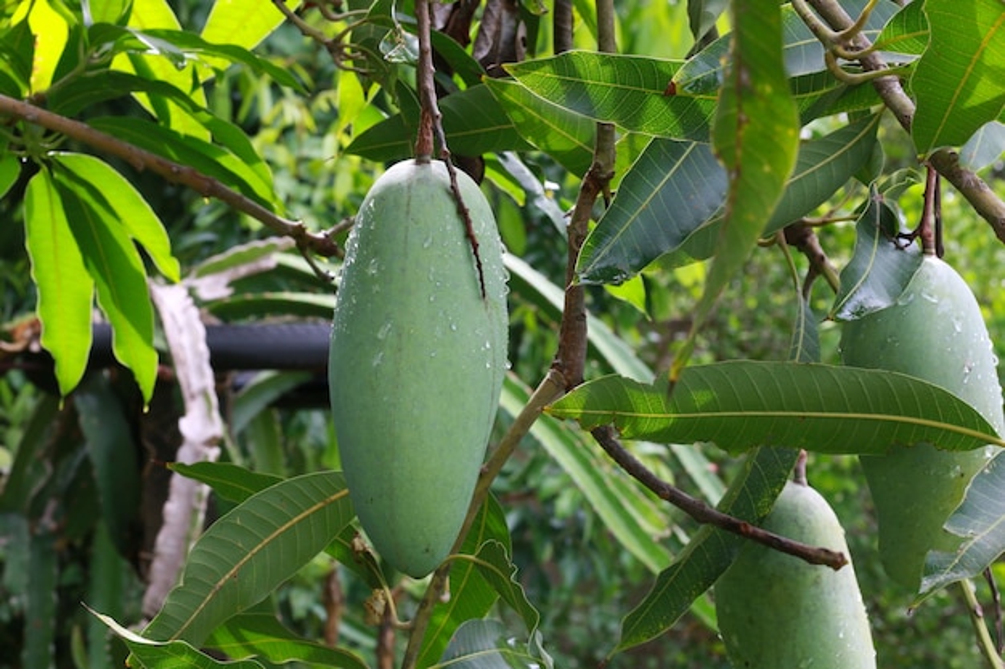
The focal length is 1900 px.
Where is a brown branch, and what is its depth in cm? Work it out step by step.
Location: (710, 512)
Endpoints: (591, 432), (838, 567)
Apparent span = sqrt((838 - 591)^2 + (567 - 432)^2) = 281 px
Actual span: about 12.3 cm
Depth = focal length * actual span / apparent span = 1900 * 12.3 / 281 = 83.2 cm
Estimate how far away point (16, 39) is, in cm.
103.9
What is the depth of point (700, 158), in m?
0.778
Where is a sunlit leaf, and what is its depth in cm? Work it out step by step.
Location: (111, 271)
Endpoints: (66, 156), (153, 393)
Apparent span = sqrt((153 - 66)^2 + (393 - 156)^2) = 252 px
Actual span: about 15.0 cm
Depth = focal length * actual span / apparent span = 1900 * 15.0 / 252 = 113.1 cm
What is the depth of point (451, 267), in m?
0.698
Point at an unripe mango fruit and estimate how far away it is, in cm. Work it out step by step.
Location: (418, 360)
Endpoints: (408, 571), (427, 164)
Apparent span = sqrt((427 - 408)^2 + (571 - 164)^2) = 407 px
Actual span: about 14.8 cm
Depth = focal length * actual span / apparent span = 1900 * 14.8 / 407 = 69.1 cm
